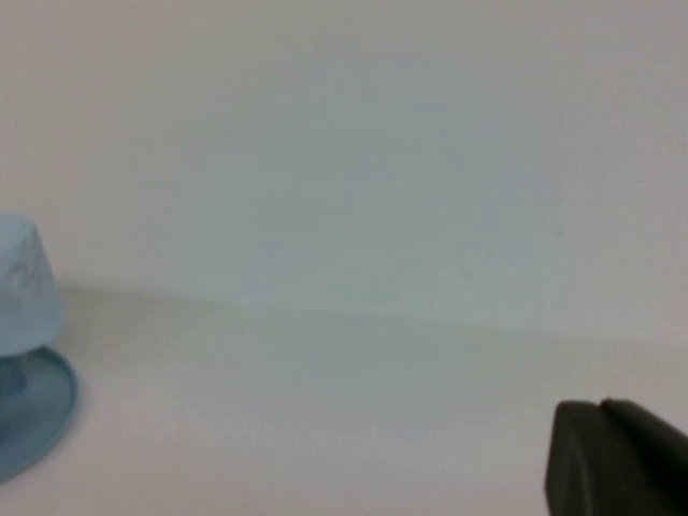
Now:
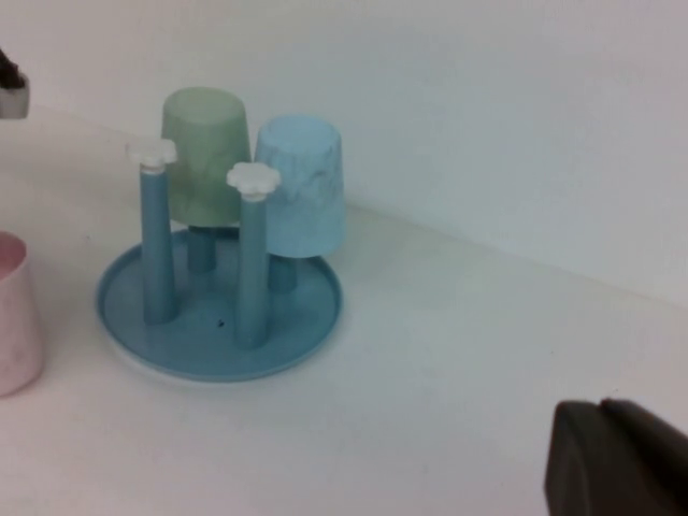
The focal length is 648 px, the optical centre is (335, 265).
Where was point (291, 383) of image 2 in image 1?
[31, 486]
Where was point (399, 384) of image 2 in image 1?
[149, 454]
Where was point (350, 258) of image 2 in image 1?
[84, 341]
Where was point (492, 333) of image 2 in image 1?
[237, 380]
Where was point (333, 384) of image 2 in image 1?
[78, 474]
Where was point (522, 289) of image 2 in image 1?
[260, 332]
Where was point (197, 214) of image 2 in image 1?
out of view
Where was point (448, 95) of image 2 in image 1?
[149, 166]
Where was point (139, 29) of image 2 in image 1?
out of view
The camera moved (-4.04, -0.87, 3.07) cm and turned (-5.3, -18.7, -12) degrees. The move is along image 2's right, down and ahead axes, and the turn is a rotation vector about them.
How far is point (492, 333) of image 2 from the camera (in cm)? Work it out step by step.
In image 1: (237, 380)
Lens distortion: small
With the camera's turn undone = (237, 380) rotated by (5.3, 18.7, 12) degrees = (433, 318)
Parallax in x = 433 - 492 = -59 px
Pixels from centre = 433 - 335 = 98 px
Depth = (focal length · move right - pixels from centre · move ahead) / parallax = (648 · (-4.04) - 98 · 3.07) / (-59) = (-2617.92 - 300.86) / (-59) = -2918.78 / (-59) = 49.5 cm
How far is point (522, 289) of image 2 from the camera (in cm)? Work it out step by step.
In image 1: (260, 332)
Lens distortion: small
With the camera's turn undone = (260, 332) rotated by (5.3, 18.7, 12) degrees = (466, 277)
Parallax in x = 466 - 522 = -56 px
Pixels from centre = 466 - 335 = 131 px
Depth = (focal length · move right - pixels from centre · move ahead) / parallax = (648 · (-4.04) - 131 · 3.07) / (-56) = (-2617.92 - 402.17) / (-56) = -3020.09 / (-56) = 53.9 cm
